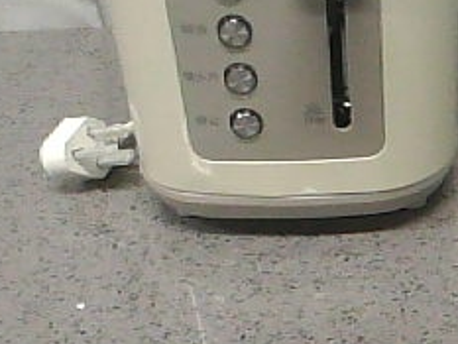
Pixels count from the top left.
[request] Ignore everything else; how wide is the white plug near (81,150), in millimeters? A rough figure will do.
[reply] around 37 mm
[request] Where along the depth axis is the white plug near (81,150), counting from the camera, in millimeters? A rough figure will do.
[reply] around 467 mm
